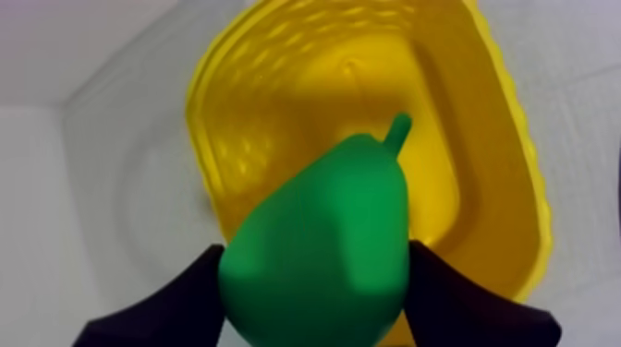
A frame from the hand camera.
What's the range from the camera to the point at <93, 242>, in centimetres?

approx. 46.1 cm

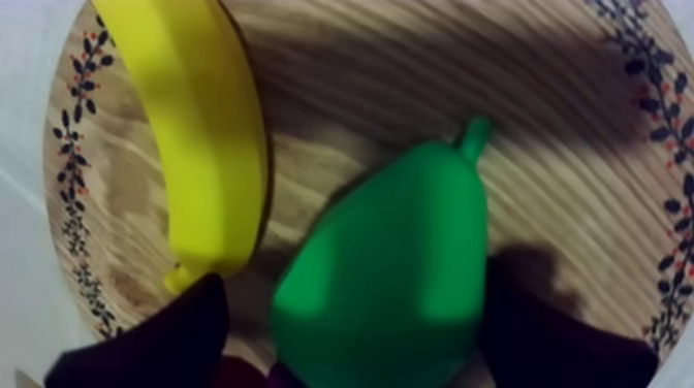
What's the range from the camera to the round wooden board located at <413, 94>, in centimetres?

approx. 13.0 cm

